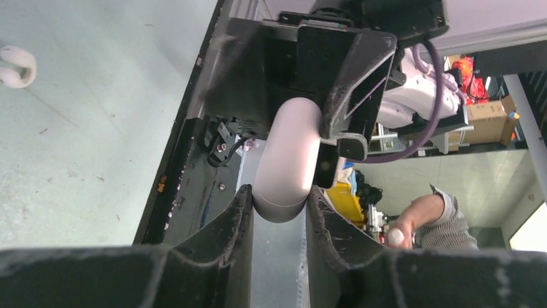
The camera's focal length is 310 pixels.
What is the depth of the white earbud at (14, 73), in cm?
20.9
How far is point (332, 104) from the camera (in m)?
0.138
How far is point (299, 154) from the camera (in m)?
0.127
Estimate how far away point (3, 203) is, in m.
0.197
